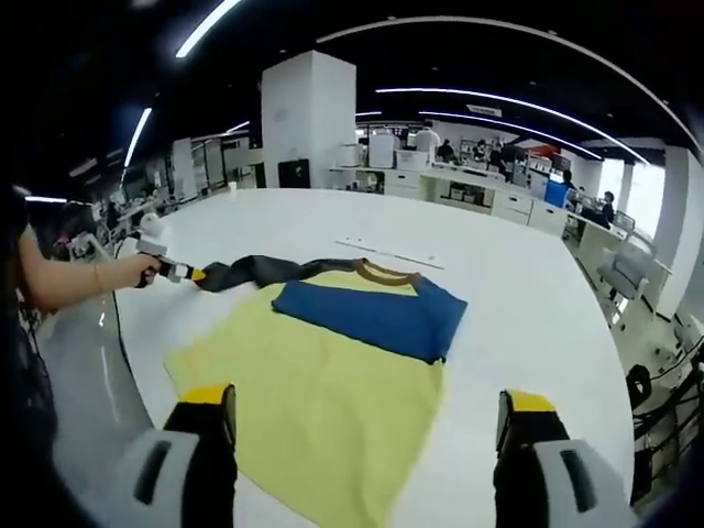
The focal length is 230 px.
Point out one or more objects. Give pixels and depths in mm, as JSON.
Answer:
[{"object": "shirt", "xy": [314, 413], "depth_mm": 221}]

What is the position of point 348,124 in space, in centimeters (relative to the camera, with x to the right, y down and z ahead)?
(-21.5, -227.0, 275.1)

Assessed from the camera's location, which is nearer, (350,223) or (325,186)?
(350,223)

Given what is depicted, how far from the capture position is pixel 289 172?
2501 millimetres

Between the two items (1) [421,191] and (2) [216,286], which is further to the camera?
(1) [421,191]

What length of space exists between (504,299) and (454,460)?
31.6 centimetres

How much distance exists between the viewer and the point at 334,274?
452mm

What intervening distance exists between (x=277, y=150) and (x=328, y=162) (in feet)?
2.494

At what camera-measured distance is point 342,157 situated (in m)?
2.476

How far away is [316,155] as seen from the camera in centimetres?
249.3

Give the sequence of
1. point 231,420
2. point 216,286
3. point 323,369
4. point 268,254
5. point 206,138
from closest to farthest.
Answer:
point 231,420
point 323,369
point 216,286
point 268,254
point 206,138

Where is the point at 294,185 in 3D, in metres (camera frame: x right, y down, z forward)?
(-0.847, -1.204, 2.578)

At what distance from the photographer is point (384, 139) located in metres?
2.119

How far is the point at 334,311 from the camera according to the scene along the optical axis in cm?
35.7

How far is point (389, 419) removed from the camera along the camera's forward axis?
216 millimetres

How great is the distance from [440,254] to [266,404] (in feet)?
1.588

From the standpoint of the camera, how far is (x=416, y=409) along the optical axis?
225mm

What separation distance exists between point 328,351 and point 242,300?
214 mm
